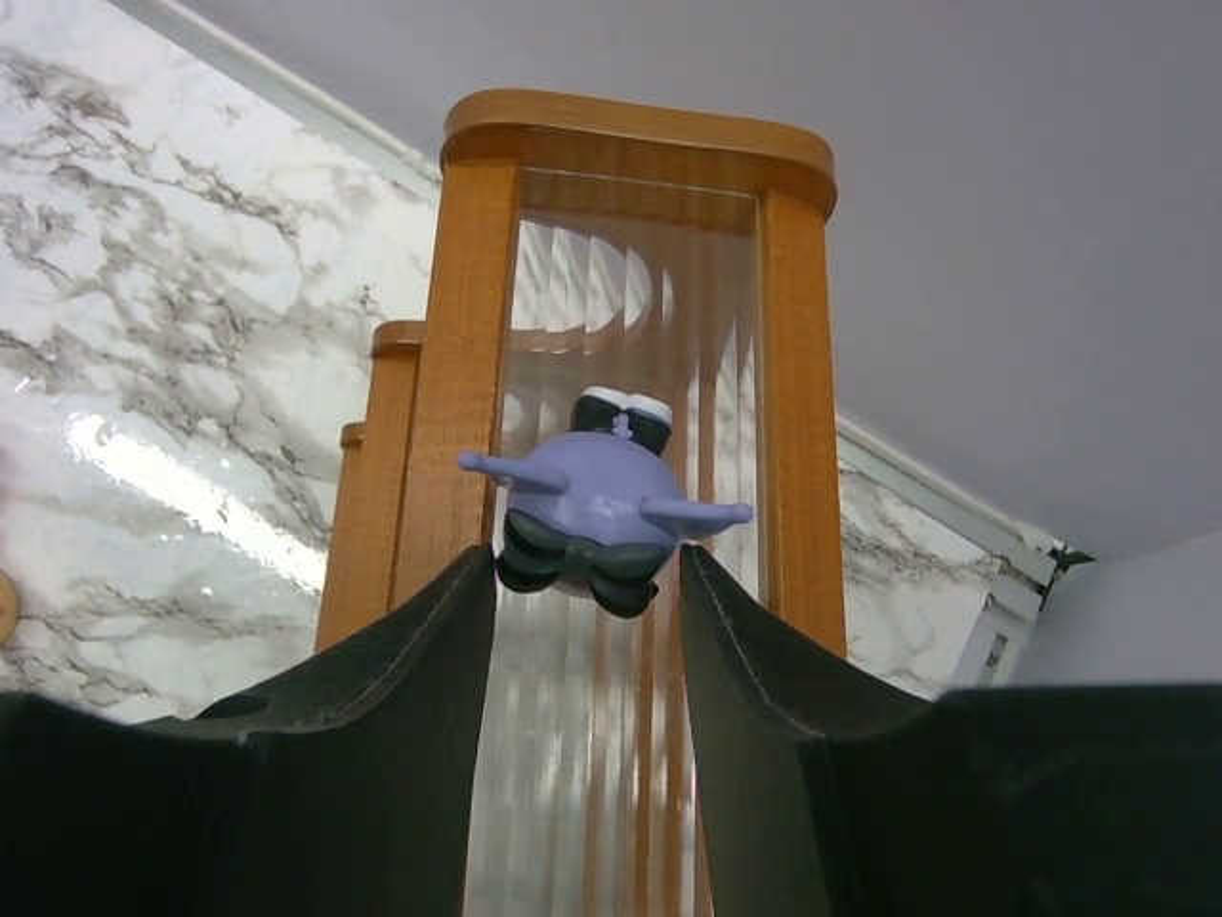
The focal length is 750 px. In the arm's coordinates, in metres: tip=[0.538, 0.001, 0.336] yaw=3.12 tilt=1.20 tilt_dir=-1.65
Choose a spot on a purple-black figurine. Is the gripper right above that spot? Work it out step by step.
Purple-black figurine: at (600, 514)
Where the gripper would land: (585, 561)
Offset right in the picture ≈ 0.001 m
Offset up in the picture ≈ 0.005 m
Picture right, in the arm's axes = (cos(yaw), sin(yaw)) = (cos(3.12), sin(3.12)) = (-1.000, 0.022)
Picture up, in the arm's axes = (-sin(yaw), cos(yaw)) = (-0.022, -1.000)
Move = offset right × picture right + offset up × picture up = 0.001 × (-1.000, 0.022) + 0.005 × (-0.022, -1.000) = (-0.001, -0.005) m
Target = tip + move = (0.538, 0.001) + (-0.001, -0.005) = (0.537, -0.004) m
Distance to move = √((-0.001)² + (-0.005)²) = 0.005 m
Lined up (within 0.02 m)? 0.005 < 0.02, so yes
